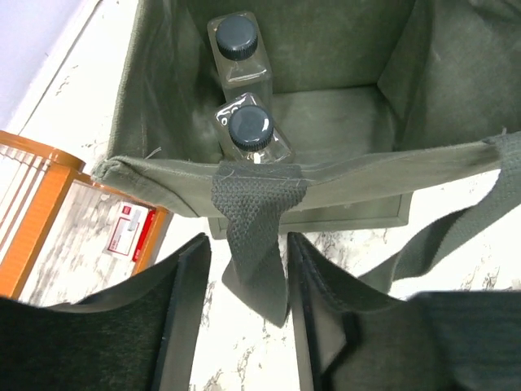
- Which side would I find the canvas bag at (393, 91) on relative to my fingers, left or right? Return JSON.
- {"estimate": "right"}
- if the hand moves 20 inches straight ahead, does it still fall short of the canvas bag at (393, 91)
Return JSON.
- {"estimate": false}
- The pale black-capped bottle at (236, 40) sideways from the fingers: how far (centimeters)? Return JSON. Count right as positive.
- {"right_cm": -1.4}
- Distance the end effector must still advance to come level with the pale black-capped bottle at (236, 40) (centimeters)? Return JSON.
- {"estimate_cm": 19.1}
